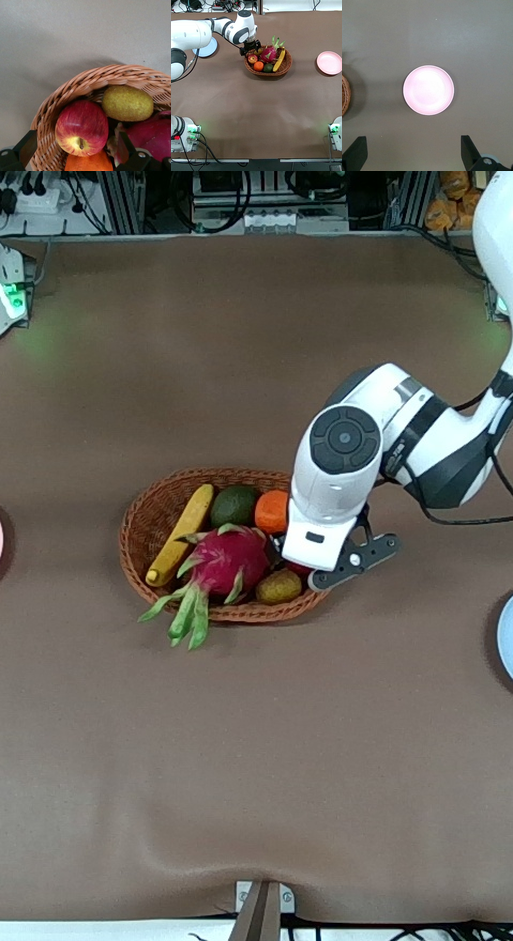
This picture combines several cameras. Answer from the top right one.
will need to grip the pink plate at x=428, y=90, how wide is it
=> 197 millimeters
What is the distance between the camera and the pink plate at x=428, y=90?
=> 630 millimeters
